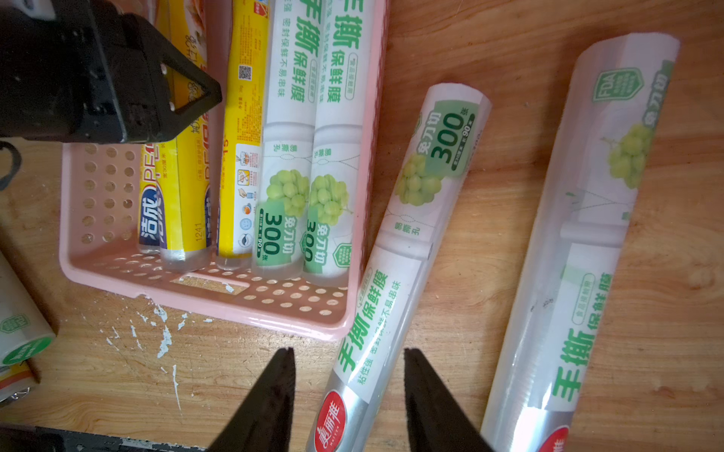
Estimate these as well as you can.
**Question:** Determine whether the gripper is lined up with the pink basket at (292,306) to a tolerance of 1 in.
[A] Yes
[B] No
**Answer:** B

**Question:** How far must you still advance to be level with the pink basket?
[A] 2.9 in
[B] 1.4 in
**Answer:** A

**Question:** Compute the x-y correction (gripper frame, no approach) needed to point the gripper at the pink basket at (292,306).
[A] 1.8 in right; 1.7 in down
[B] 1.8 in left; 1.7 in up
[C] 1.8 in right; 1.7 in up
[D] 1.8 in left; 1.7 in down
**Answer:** D

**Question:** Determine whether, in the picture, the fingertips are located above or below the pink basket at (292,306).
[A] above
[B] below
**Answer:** B

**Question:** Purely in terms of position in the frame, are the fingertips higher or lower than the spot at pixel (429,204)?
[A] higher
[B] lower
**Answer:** B

